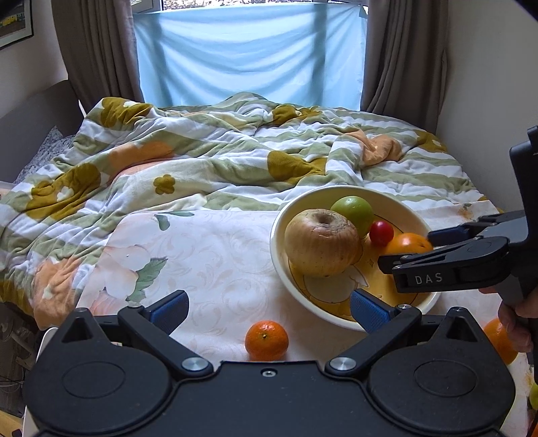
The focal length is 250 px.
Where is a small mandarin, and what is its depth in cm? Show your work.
Position in the image: (266, 340)
Edges: (244, 340), (289, 340)
Size in pixels = 289 - 244 = 45 px
True size: about 3.6 cm
Depth = focal length * true size / size in pixels = 250 * 3.6 / 45 = 20.0 cm
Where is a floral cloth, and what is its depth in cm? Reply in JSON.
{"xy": [208, 255], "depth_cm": 28.3}
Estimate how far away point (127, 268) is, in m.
0.269
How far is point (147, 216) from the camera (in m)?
0.334
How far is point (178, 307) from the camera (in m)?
0.125
